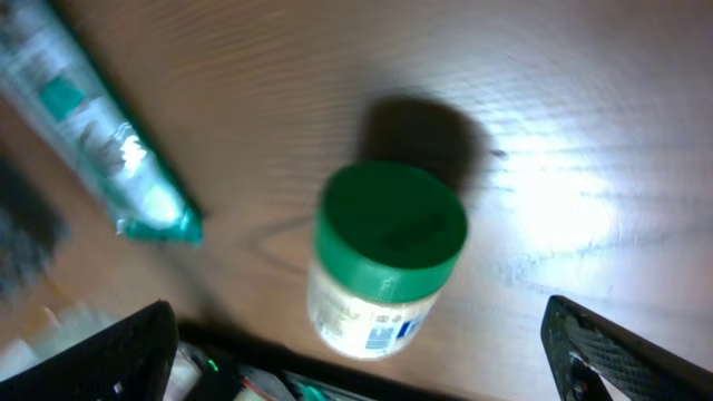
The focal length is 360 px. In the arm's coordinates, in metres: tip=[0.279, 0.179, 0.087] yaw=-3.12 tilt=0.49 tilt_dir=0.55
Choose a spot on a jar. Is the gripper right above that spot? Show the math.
Jar: at (392, 222)
Going straight down, the gripper lands at: (445, 152)
Offset right in the image ≈ -0.008 m
Offset up in the image ≈ -0.009 m
Image right, in the arm's axes = (cos(yaw), sin(yaw)) = (cos(-3.12), sin(-3.12)) = (-1.000, -0.022)
Image up, in the arm's axes = (-sin(yaw), cos(yaw)) = (0.022, -1.000)
Move = offset right · image right + offset up · image up = -0.008 · (-1.000, -0.022) + (-0.009) · (0.022, -1.000) = (0.008, 0.009) m
New position = tip + move = (0.279, 0.179) + (0.008, 0.009) = (0.287, 0.188) m
Length of the move = √(0.008² + 0.009²) = 0.012 m
Lined up (within 0.02 m)? 0.012 < 0.02, so yes
